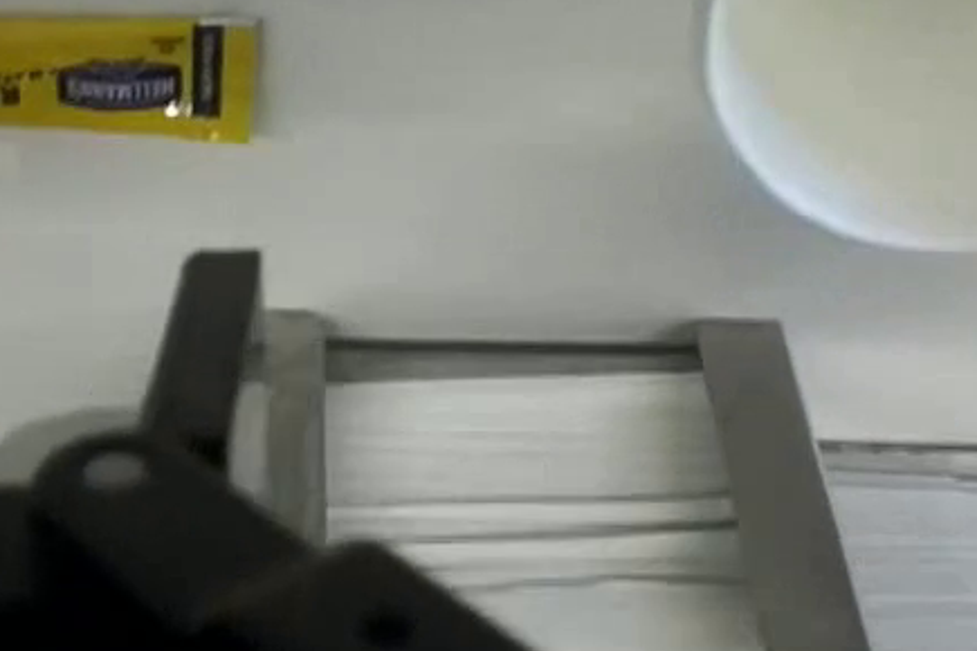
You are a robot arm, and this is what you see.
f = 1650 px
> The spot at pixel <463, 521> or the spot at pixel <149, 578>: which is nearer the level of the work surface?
It's the spot at pixel <463, 521>.
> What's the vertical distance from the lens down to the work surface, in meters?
It's 0.266 m up.
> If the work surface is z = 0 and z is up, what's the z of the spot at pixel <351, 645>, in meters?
Its height is 0.220 m.
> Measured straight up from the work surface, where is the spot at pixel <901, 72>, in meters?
It's 0.096 m up.
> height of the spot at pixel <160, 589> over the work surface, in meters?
It's 0.211 m up.
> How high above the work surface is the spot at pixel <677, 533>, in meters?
It's 0.053 m up.
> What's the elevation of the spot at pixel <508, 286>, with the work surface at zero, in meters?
It's 0.000 m up.
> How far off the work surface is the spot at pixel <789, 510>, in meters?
It's 0.055 m up.
